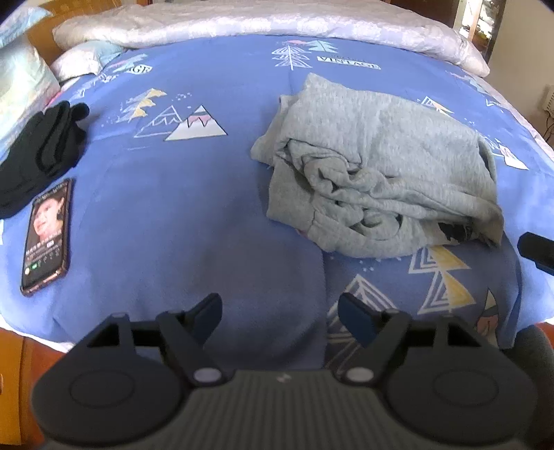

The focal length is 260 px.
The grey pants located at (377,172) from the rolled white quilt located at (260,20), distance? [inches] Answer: ~32.6 inches
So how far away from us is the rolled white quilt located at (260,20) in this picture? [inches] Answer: ~25.1 inches
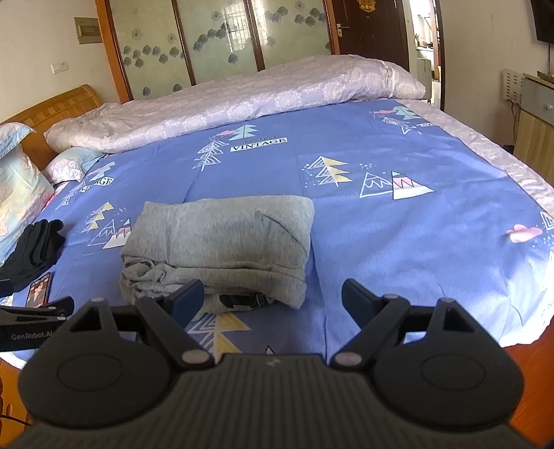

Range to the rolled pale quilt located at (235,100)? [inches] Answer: ~37.3 inches
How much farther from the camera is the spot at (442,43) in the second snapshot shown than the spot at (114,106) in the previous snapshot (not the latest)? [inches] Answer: 38.5 inches
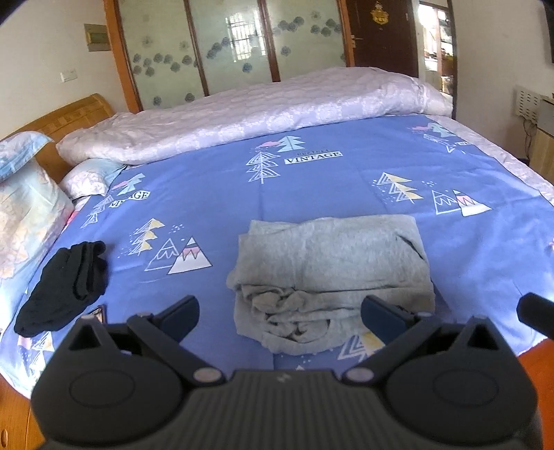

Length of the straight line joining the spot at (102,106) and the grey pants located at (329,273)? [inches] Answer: ~78.7 inches
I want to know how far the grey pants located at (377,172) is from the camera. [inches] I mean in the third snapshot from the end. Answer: ~7.9 inches
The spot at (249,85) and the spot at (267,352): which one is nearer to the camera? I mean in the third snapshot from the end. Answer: The spot at (267,352)
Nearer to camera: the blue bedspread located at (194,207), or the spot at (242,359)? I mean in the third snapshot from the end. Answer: The spot at (242,359)
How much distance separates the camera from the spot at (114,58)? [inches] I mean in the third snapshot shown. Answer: ~59.1 inches
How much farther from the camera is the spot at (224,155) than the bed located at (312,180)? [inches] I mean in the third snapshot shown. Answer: ~8.9 inches
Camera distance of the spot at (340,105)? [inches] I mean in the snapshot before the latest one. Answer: ~36.0 inches
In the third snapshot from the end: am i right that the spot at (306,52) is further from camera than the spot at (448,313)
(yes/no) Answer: Yes
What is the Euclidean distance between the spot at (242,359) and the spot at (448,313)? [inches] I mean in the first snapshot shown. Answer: ~6.7 inches
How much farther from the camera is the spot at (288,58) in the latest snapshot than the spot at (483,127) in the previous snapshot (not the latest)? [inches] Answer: 20.4 inches
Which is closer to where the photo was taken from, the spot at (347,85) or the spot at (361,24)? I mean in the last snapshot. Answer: The spot at (347,85)
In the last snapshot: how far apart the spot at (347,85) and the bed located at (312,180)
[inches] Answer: ~31.3 inches
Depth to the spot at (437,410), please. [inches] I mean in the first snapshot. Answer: ~1.6 inches
